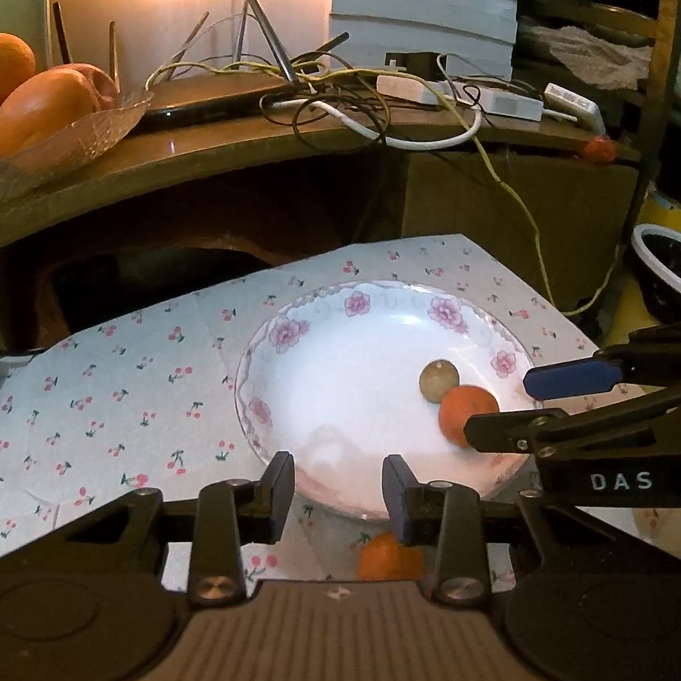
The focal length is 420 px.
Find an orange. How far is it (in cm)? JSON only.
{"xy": [467, 400], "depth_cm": 22.4}
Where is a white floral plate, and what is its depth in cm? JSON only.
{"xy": [326, 387], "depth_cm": 26.4}
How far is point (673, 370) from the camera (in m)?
0.142
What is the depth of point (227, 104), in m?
0.338
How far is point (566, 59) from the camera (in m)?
0.511
